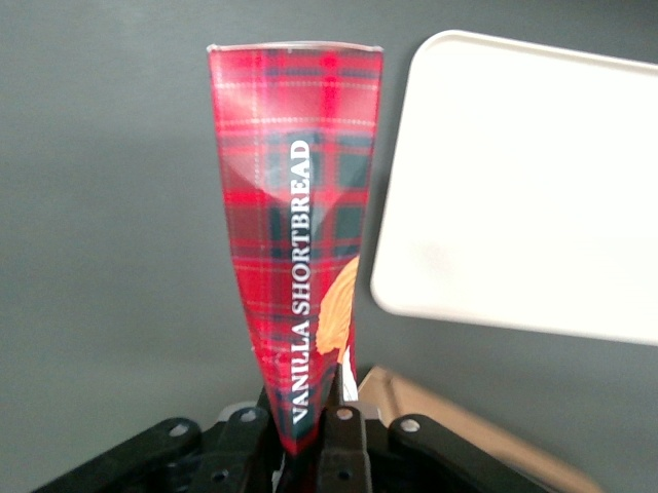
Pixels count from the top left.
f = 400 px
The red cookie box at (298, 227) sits 9 cm from the camera.
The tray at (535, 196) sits 39 cm from the camera.
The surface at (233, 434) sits 11 cm from the camera.
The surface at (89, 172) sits 37 cm from the camera.
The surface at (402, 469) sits 11 cm from the camera.
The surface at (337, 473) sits 9 cm from the camera.
